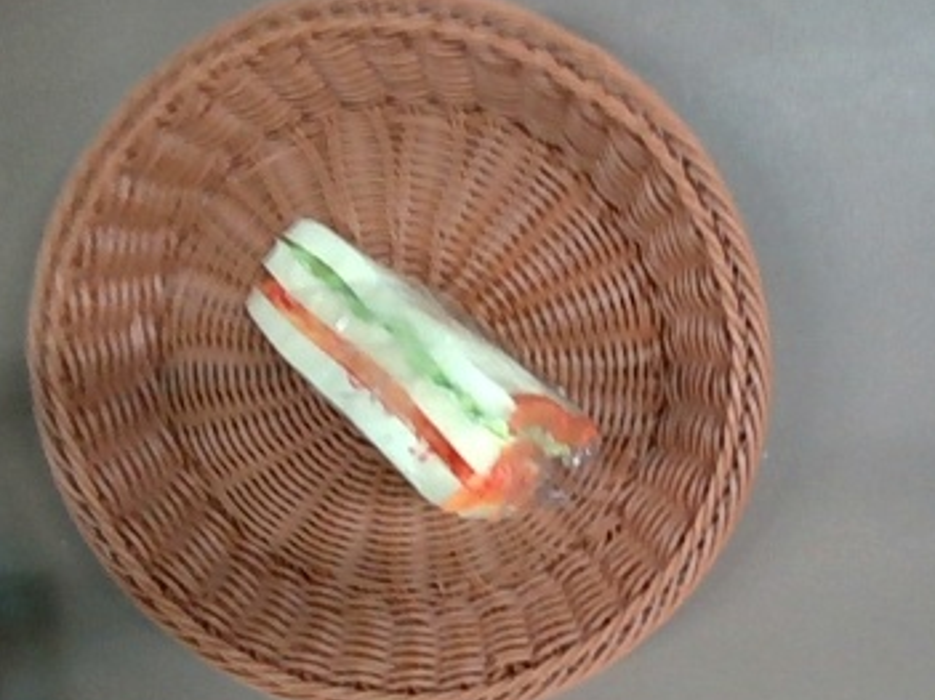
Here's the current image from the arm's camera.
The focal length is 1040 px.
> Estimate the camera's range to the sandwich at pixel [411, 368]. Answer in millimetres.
362 millimetres
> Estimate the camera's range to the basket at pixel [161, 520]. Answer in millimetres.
451 millimetres
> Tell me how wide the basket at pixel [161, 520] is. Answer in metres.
0.291 metres
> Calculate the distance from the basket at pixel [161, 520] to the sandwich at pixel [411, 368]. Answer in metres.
0.159 metres
